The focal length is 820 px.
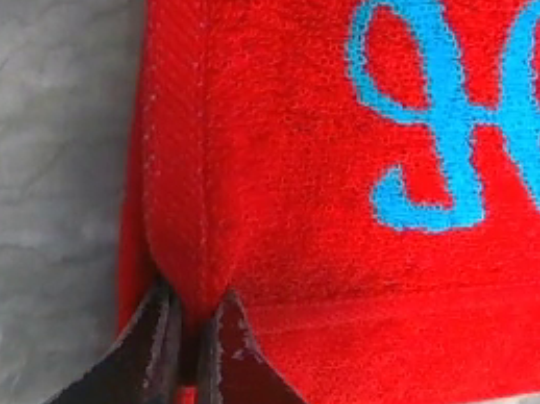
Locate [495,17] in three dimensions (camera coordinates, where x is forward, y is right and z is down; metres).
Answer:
(0.147, 0.040, -0.033)

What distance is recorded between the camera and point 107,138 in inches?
5.17

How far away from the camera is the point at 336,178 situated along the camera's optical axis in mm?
148

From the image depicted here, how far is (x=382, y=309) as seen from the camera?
16.8 cm

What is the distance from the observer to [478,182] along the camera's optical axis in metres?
0.163

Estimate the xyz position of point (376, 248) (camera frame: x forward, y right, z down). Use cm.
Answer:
(16.0, 2.0, 0.9)

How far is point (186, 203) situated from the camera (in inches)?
5.26

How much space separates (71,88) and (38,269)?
1.29 inches

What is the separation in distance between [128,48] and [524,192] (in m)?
0.089

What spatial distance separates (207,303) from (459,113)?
0.193 feet

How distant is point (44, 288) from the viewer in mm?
140

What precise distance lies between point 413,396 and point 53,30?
0.118 meters

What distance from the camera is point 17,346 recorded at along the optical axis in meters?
0.143

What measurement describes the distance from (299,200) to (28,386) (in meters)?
0.060

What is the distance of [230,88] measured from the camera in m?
0.131

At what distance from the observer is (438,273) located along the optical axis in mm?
170

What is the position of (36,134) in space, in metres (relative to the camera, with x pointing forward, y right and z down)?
(0.126, -0.036, -0.011)
